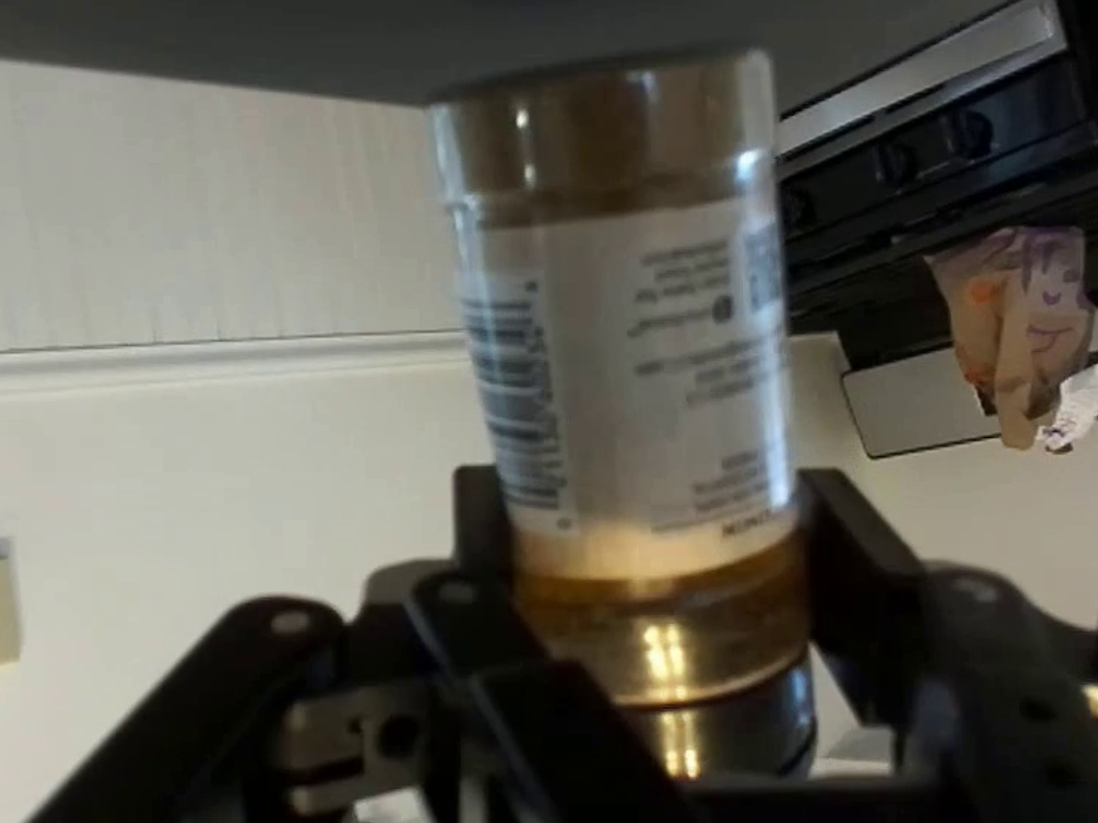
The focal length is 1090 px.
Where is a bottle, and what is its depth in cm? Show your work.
Pixel: (603, 161)
Endpoints: (597, 65), (670, 704)
Apparent size = sqrt((670 - 597)^2 + (704 - 65)^2) = 643 px
True size: about 7.5 cm
Distance = focal length * true size / apparent size = 1090 * 7.5 / 643 = 12.7 cm
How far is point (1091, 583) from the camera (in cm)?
176.2
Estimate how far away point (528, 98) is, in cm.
12.1
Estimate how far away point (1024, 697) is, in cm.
9.7
